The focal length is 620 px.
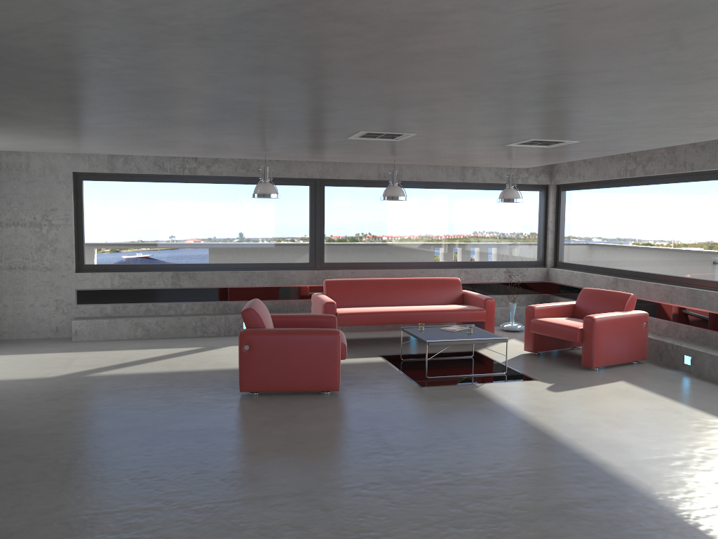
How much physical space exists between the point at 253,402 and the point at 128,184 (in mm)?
4930

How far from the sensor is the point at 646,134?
5.91 m

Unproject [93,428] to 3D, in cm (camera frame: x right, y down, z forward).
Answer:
(-227, 136, 533)

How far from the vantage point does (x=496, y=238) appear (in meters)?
11.1

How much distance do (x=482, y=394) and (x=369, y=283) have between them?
3.46 meters

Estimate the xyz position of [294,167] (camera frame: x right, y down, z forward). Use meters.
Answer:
(-1.03, -1.63, 9.96)

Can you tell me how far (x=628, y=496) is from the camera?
4.12 metres

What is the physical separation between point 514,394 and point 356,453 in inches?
93.0

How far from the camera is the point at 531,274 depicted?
11158 millimetres

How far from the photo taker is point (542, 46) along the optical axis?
2.97 metres

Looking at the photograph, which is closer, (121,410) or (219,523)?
(219,523)

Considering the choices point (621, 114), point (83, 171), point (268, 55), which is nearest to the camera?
point (268, 55)

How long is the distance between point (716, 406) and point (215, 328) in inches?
263

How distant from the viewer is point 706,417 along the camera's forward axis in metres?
5.79

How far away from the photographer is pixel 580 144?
6.71 m

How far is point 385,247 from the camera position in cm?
1059

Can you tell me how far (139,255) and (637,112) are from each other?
7430 mm

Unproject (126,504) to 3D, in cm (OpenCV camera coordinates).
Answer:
(-147, 148, 392)

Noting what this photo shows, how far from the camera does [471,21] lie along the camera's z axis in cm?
260

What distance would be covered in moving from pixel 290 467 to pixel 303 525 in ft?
2.89

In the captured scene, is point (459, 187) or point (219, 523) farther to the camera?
point (459, 187)

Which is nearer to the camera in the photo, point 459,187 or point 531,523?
point 531,523

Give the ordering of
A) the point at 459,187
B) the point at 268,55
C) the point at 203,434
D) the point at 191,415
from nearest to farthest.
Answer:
the point at 268,55 < the point at 203,434 < the point at 191,415 < the point at 459,187
